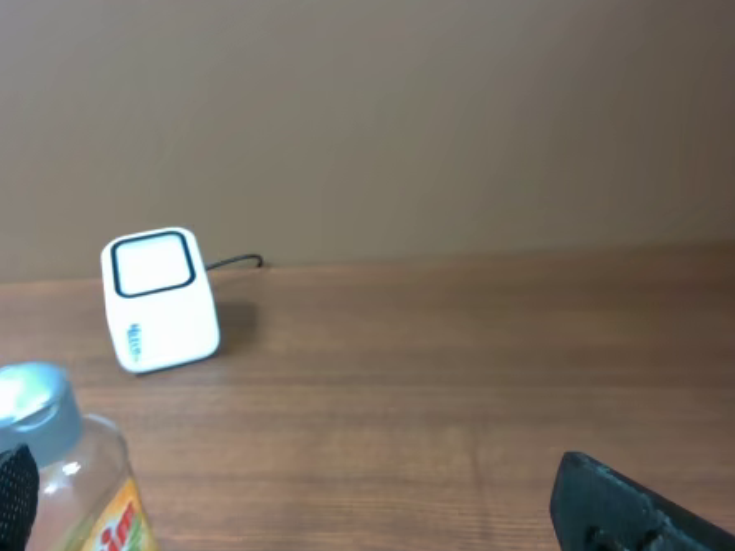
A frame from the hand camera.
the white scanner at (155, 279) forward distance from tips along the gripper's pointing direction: 0.36 m
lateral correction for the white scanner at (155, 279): Left
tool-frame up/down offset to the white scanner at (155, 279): Down: 0.12 m
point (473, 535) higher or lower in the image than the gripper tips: Lower
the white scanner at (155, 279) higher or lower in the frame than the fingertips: Higher
